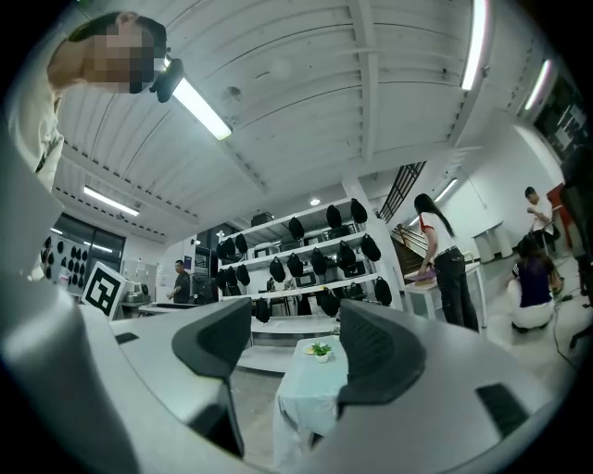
From where the picture was taken, the point at x=410, y=191 is about 11.9 ft away.
The point at x=253, y=354 sits 5.0 ft from the camera.
The distance from the camera to the point at x=201, y=223 is 10.3 ft.
The point at x=372, y=155 sits 6.9 ft from the camera.
Seen from the camera, the point at x=283, y=346 lies at a depth of 5.8 ft.
Of the point at x=329, y=286 and the point at x=208, y=157, the one sitting further away is the point at x=208, y=157.
A straight line from the point at x=253, y=354 to the point at x=410, y=191 would be 18.4 ft long.
